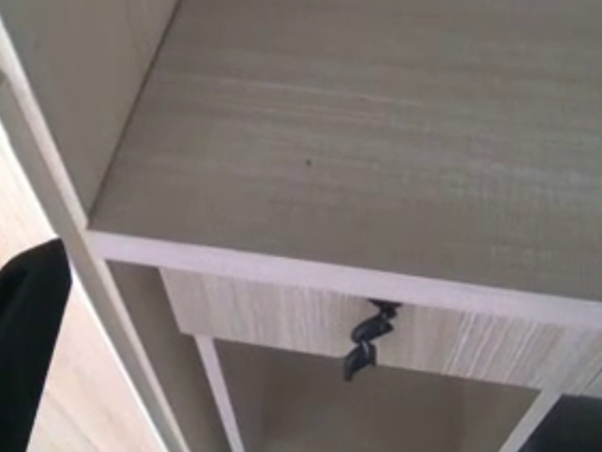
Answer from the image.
1. What is the true 3D distance from the spot at (228,266) to the spot at (43,78)? Round it. Don't use digits.
Six inches.
2. Going by depth from the camera, is the spot at (487,416) the nearer one relative to the spot at (228,266)? Return a boolean.
False
3. how far between the spot at (438,206) and the spot at (487,416)
Round it. Don't use digits.
Seventeen inches.
